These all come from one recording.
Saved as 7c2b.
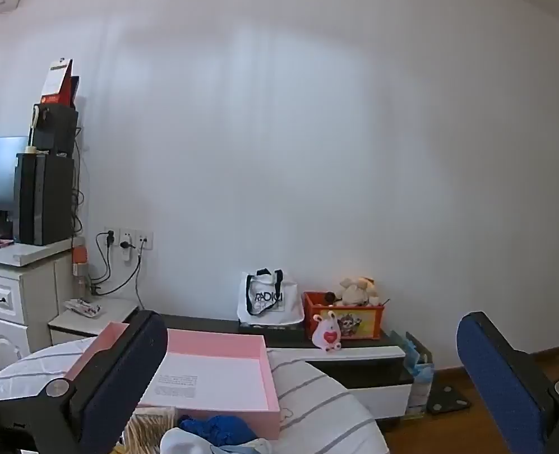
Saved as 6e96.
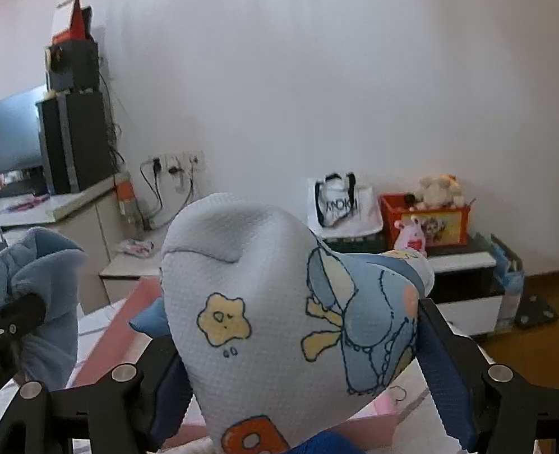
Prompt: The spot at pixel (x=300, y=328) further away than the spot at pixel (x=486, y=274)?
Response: No.

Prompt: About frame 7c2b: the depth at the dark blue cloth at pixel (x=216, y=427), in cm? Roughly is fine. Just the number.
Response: 35

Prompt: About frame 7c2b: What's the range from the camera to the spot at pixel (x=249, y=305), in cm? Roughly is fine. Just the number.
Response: 159

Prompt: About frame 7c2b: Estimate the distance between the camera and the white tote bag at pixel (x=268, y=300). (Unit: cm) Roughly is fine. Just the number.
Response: 158

